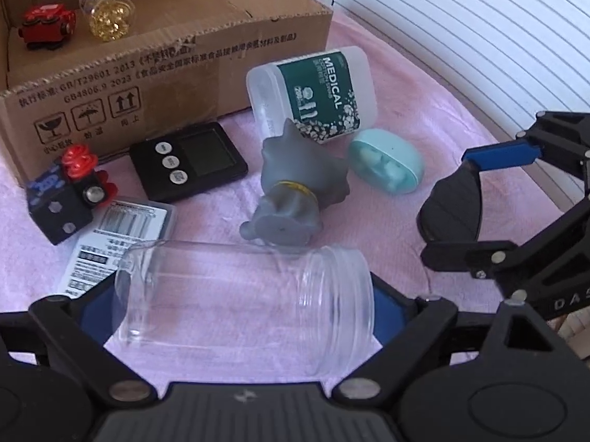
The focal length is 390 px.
- If a printed copy of the photo were rotated by 180 degrees once, where would the black-and-red cube toy at (64, 197) be, right or left?
= right
- If I poke the black timer on its left side, will it slide toward the centre of the photo?
= yes
- A graduated filter darkens the photo progressively toward its bottom edge. Which of the black timer or the red toy at (46, 24) gets darkened more?
= the black timer
- Which half of the picture would contain the red toy at (46, 24), left or right, after a flip that keeps the top and bottom edges where they are?
= right
- Turn this picture upside down. Is the black timer then on the right or left of the black-and-red cube toy at (64, 197)?
= left
- Compared with the left side of the image, does the right side show more or less of the red toy at (46, 24)?
= less
